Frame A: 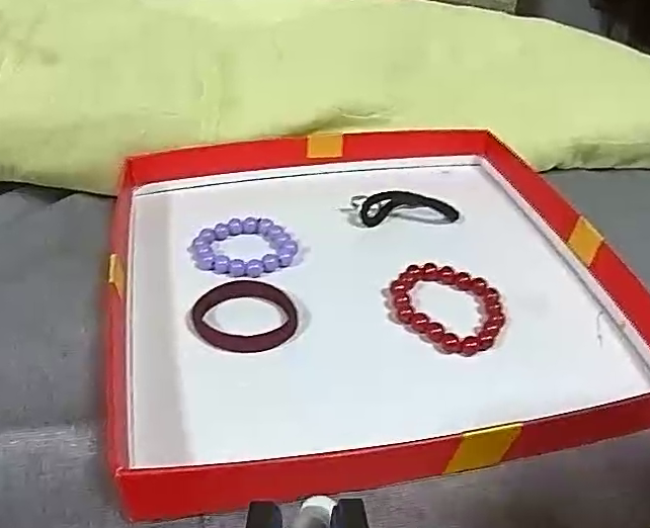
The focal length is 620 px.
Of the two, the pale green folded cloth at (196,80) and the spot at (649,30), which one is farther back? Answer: The spot at (649,30)
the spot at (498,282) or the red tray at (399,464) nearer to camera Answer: The red tray at (399,464)
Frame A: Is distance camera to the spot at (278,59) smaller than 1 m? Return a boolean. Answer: True
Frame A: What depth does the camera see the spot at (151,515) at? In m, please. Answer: 0.208 m
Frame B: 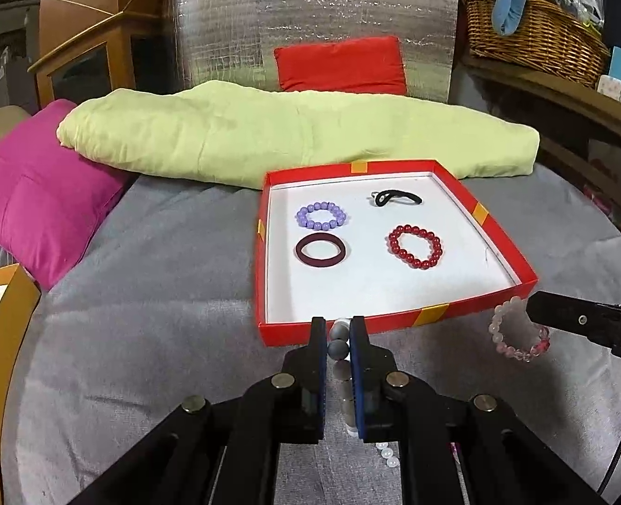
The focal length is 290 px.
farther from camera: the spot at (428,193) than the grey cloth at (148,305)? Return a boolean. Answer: True
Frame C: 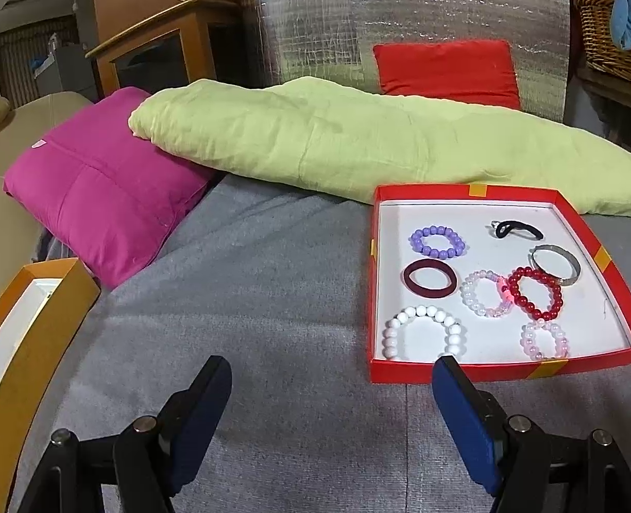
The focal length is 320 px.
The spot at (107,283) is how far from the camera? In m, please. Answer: 0.359 m
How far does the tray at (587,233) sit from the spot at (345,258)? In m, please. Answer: 0.298 m
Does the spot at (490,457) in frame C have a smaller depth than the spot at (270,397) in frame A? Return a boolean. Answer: True
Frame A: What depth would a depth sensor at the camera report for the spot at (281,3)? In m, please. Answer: 0.592 m
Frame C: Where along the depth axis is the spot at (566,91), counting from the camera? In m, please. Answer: 0.661 m
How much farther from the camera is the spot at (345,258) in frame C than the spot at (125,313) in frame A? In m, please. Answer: 0.048 m
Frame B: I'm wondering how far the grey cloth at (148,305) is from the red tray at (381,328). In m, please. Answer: 0.230 m
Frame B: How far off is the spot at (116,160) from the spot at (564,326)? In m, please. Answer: 0.537 m
